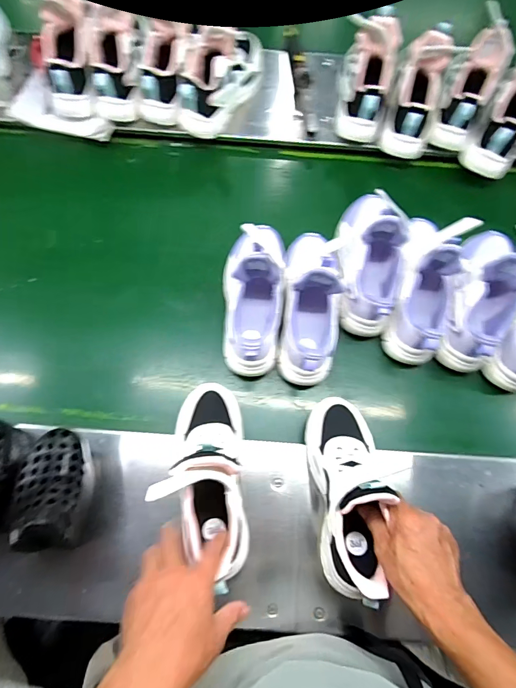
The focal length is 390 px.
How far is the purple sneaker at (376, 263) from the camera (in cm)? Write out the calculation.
Edge pixels: (379, 190), (352, 335)
Physical span parallel to the image plane ≈ 23.1 cm
Apparent span = √((379 - 352)² + (335 - 190)²) = 147 px
Depth = focal length · physical span / apparent span = 390 · 23.1 / 147 = 61.3 cm
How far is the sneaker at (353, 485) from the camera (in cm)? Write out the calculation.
Edge pixels: (347, 401), (376, 609)
Physical span parallel to the image plane ≈ 26.1 cm
Apparent span = √((376 - 347)² + (609 - 401)²) = 210 px
Depth = focal length · physical span / apparent span = 390 · 26.1 / 210 = 48.5 cm
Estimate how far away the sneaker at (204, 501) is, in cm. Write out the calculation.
Edge pixels: (203, 383), (217, 594)
Physical span parallel to the image plane ≈ 26.1 cm
Apparent span = √((217 - 203)² + (594 - 383)²) = 211 px
Depth = focal length · physical span / apparent span = 390 · 26.1 / 211 = 48.2 cm
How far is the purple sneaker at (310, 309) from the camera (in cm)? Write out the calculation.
Edge pixels: (317, 233), (305, 387)
Physical span parallel to the image plane ≈ 23.4 cm
Apparent span = √((317 - 305)² + (387 - 233)²) = 154 px
Depth = focal length · physical span / apparent span = 390 · 23.4 / 154 = 59.3 cm
